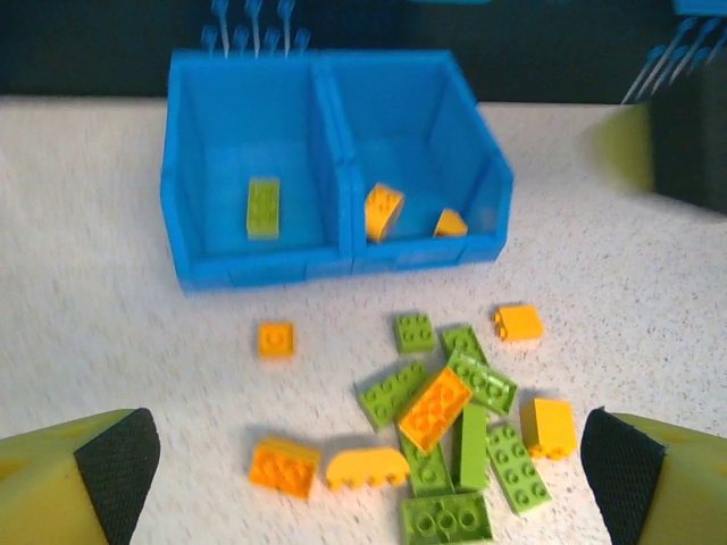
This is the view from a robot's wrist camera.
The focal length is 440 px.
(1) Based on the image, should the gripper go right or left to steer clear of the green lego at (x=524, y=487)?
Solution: left
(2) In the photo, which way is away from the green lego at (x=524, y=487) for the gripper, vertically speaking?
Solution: up
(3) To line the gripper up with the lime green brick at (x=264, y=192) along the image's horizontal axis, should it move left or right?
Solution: left
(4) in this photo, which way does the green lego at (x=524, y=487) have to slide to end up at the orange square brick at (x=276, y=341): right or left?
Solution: left
